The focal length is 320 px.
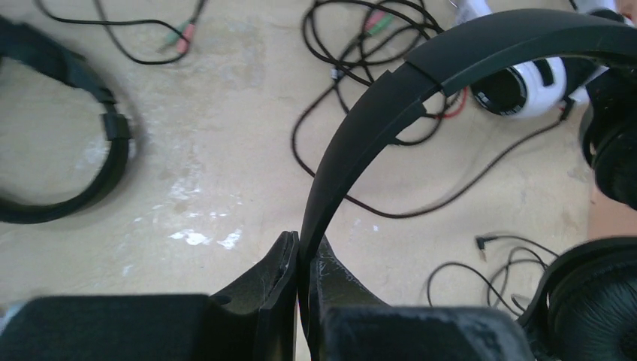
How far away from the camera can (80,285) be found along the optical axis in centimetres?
31.9

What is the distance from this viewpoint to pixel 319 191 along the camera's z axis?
0.103 m

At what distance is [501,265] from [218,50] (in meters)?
0.406

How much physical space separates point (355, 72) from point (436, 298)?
10.78 inches

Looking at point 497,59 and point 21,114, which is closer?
point 497,59

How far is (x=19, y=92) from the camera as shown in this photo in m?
0.317

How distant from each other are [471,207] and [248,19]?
1.083 ft

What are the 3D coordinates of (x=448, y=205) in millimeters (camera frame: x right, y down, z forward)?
(145, 26, 374)

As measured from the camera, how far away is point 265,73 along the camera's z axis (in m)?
0.351

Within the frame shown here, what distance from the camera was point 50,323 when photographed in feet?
0.103

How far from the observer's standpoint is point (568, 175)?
0.396 metres

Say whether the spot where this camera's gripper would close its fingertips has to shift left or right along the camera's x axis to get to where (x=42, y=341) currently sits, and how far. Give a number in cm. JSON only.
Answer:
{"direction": "left", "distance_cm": 1.9}

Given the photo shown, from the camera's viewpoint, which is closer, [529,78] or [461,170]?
[529,78]

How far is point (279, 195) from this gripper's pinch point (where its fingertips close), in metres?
0.205

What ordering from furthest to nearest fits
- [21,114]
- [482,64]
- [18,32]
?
[21,114] → [18,32] → [482,64]

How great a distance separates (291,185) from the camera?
1.150 feet

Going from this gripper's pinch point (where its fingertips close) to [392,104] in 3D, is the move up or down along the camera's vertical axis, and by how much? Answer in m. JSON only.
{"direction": "up", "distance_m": 0.047}

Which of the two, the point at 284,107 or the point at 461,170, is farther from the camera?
the point at 461,170

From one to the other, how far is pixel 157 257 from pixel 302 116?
211mm

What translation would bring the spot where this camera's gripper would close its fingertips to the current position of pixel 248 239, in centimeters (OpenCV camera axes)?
(-7.2, 3.4, 19.5)

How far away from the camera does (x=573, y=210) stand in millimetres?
396

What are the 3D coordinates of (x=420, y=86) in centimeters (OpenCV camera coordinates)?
(2.6, -2.6, 8.5)

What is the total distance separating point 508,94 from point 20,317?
37.5 centimetres

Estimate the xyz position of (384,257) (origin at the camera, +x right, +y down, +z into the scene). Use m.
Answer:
(0.069, 0.083, 0.362)

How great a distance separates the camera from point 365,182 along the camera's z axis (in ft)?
1.186

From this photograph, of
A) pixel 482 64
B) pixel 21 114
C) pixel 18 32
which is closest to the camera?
pixel 482 64

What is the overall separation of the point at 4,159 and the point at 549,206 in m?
0.597
